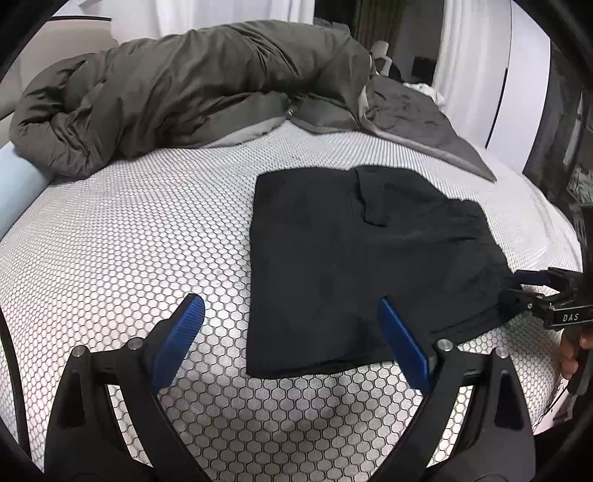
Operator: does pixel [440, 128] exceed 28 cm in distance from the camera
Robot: yes
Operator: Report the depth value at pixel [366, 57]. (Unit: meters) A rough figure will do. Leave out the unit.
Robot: 0.61
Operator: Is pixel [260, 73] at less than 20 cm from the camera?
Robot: no
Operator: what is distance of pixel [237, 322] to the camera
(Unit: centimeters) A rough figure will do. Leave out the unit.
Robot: 17
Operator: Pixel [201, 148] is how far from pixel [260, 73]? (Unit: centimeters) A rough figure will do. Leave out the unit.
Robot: 28
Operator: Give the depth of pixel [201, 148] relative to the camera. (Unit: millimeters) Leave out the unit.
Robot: 474
